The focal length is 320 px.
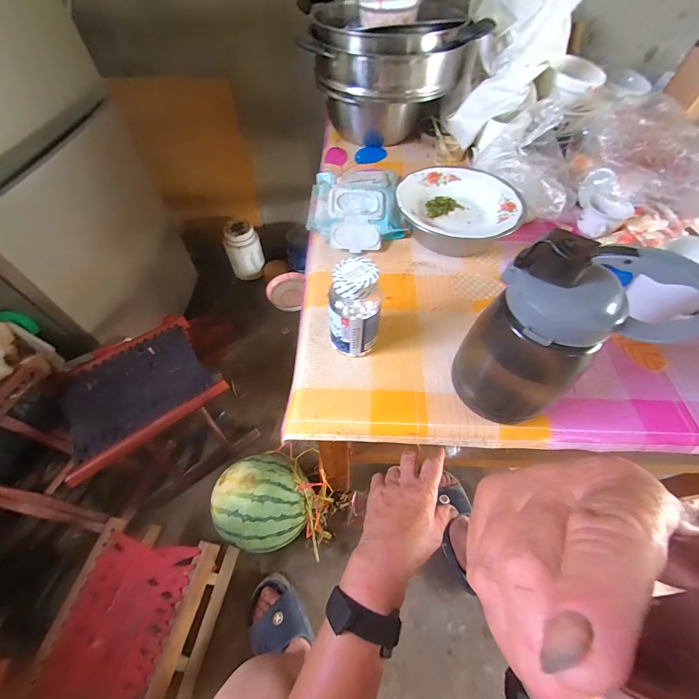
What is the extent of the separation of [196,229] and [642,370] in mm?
1263

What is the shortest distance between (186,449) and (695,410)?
103.0 centimetres

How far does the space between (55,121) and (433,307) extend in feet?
2.84

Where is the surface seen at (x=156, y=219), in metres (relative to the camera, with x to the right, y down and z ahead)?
(-0.628, -0.425, 1.048)

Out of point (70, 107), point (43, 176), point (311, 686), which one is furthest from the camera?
point (43, 176)

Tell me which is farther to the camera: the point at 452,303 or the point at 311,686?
the point at 452,303

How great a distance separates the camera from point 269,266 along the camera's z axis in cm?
130.3

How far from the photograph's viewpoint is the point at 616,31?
2.723 feet

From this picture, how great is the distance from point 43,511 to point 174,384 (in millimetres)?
368

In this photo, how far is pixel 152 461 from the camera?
855 millimetres

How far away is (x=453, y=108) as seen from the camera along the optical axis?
0.69 meters

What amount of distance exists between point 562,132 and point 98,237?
119.4 cm

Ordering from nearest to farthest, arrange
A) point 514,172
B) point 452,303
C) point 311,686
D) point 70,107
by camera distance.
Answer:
point 311,686 < point 452,303 < point 514,172 < point 70,107

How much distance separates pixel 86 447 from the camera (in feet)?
2.04

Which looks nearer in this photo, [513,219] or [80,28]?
[513,219]

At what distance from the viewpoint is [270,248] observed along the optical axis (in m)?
1.28

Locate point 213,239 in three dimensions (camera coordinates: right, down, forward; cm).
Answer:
(-50.1, -40.6, 118.5)

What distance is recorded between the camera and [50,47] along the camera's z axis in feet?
2.15

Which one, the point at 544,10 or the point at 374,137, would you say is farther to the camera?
the point at 374,137

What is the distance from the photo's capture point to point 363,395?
15.74 inches

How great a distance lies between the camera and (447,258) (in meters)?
0.55

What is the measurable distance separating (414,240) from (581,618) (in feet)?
1.85

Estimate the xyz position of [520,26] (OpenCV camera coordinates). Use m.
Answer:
(0.320, -0.604, 0.600)
